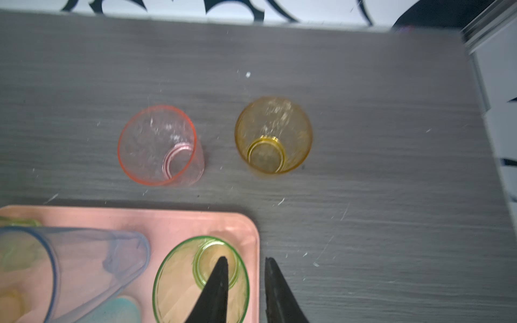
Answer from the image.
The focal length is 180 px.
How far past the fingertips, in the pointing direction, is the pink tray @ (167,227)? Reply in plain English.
Along the tool axis, the pink tray @ (167,227) sits beyond the tool tip by 5.1 inches.
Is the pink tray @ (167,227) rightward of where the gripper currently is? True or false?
False.
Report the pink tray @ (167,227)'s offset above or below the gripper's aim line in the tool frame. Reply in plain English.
For the arm to point straight at the pink tray @ (167,227), its up/down shift in the tool frame is 4.0 inches down.
